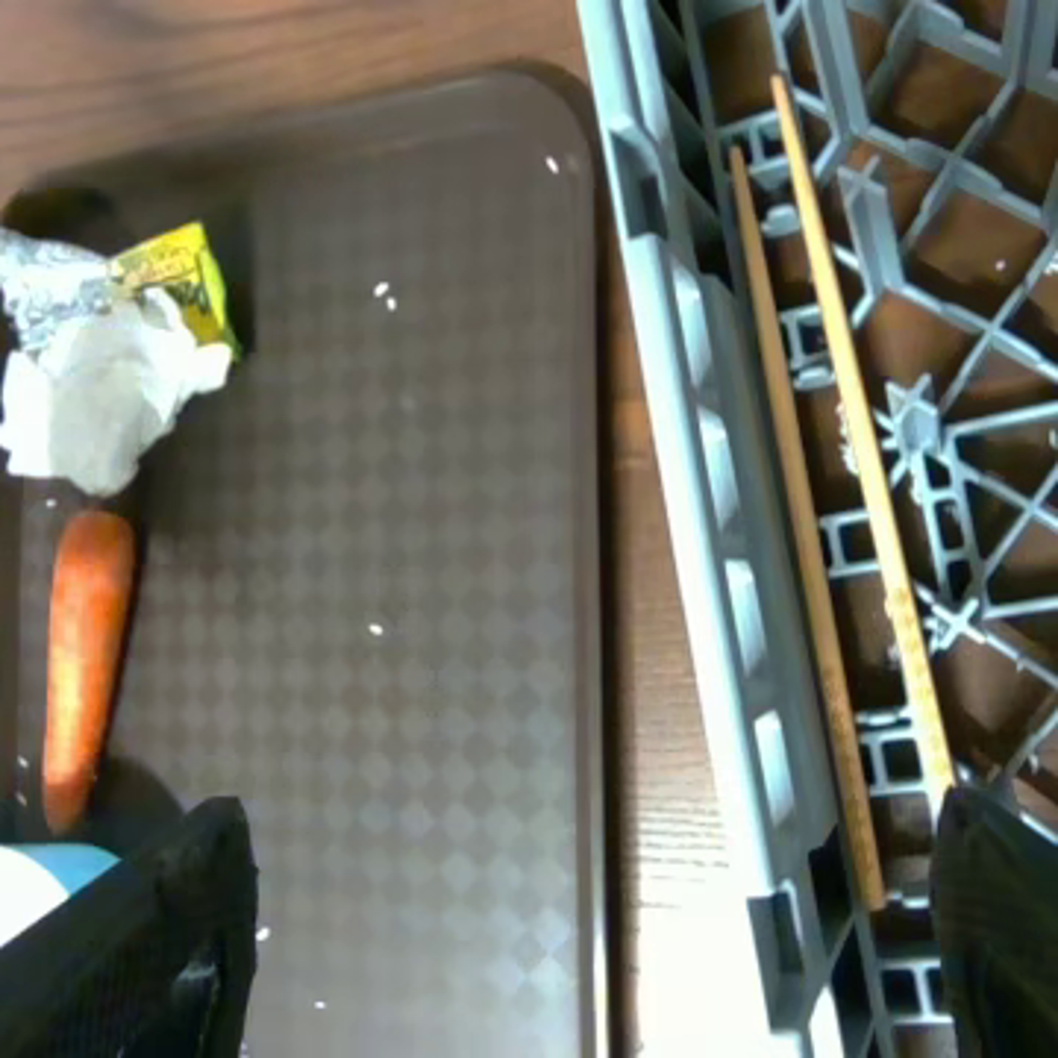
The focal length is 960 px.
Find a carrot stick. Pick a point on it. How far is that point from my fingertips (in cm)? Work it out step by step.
Where the fingertips would meet: pixel (599, 874), depth ~ 9.5 cm
Carrot stick: pixel (92, 589), depth ~ 38.6 cm
Forward = object depth - fingertip depth = 38.6 - 9.5 = 29.1 cm
Right of the fingertips ~ -20.7 cm
Down from the fingertips ~ -0.8 cm
Total distance = sqrt(forward**2 + right**2 + down**2) = sqrt(29.1**2 + (-20.7)**2 + (-0.8)**2) = 35.7 cm
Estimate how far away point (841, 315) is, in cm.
29.2
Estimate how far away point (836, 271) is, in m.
0.295
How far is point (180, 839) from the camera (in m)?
0.085
